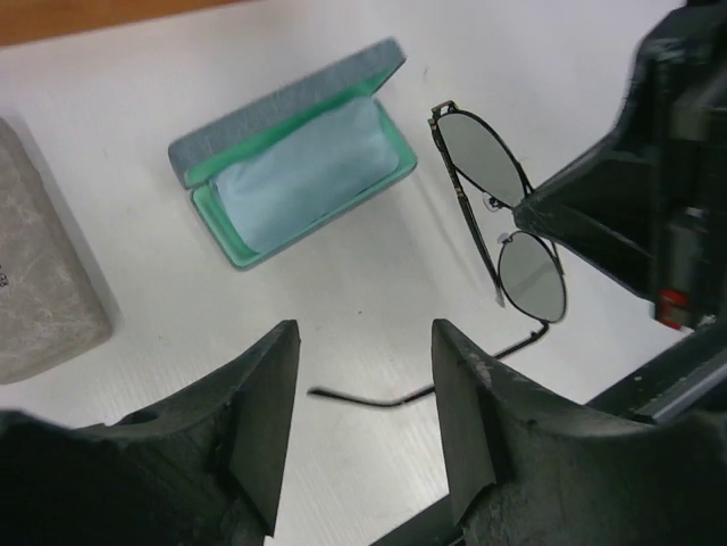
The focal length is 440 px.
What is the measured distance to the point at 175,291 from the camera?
30.2 cm

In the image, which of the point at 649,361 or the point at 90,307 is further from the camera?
the point at 649,361

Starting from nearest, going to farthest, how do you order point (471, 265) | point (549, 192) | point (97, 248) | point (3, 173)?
point (549, 192) < point (3, 173) < point (97, 248) < point (471, 265)

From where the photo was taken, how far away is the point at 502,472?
0.069 m

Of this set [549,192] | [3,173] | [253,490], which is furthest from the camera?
[3,173]

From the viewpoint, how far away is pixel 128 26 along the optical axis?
0.325 metres

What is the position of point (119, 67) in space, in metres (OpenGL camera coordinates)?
(-0.182, 0.148, -0.318)

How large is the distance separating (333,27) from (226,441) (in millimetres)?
373

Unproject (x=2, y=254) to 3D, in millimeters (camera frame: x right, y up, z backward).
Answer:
(-211, 10, -251)

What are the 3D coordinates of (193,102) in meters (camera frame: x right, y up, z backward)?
(-0.131, 0.125, -0.327)

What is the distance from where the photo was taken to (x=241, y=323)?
1.012ft

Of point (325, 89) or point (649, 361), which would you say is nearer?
point (325, 89)

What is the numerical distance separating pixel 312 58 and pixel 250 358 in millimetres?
315

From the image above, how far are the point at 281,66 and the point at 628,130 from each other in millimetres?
285

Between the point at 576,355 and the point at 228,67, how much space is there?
361 mm

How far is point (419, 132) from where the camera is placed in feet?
1.202

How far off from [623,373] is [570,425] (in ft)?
1.205

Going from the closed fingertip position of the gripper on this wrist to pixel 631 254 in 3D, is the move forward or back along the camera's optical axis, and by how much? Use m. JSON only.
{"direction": "forward", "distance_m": 0.030}

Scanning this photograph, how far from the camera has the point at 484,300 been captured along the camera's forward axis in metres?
0.355

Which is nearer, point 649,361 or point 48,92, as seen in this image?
point 48,92

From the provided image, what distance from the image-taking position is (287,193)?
321 millimetres

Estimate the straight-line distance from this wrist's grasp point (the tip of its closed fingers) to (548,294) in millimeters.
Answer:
139

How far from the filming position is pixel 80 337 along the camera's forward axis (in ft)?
0.835

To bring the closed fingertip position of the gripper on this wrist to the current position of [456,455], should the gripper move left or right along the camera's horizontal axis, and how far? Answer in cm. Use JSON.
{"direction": "right", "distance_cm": 2.3}

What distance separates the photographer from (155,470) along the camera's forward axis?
1.91 inches

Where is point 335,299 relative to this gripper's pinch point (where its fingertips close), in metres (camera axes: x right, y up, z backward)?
(-0.023, -0.001, -0.178)
